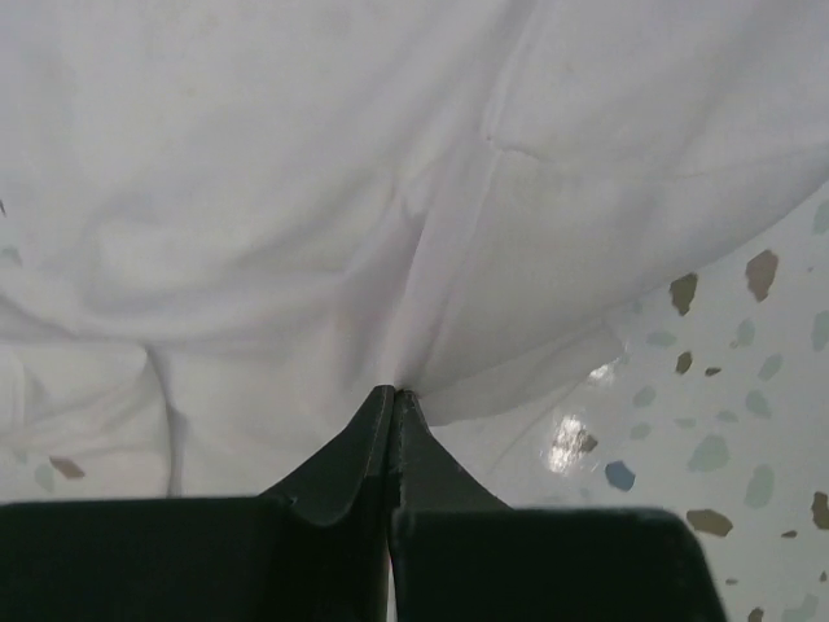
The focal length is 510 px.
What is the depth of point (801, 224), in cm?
20.1
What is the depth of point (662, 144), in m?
0.203
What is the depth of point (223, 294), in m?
0.245
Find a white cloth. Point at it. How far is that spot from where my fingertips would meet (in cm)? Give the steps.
Where the fingertips would meet: pixel (394, 398), depth ≈ 14.8 cm
White cloth: pixel (308, 201), depth ≈ 23.3 cm
Ahead = object depth - fingertip depth = 23.3 - 14.8 = 8.5 cm
Right of the fingertips ≈ -4.4 cm
Down from the fingertips ≈ -7.7 cm
Straight-line distance = sqrt(ahead^2 + right^2 + down^2) = sqrt(8.5^2 + (-4.4)^2 + (-7.7)^2) = 12.3 cm
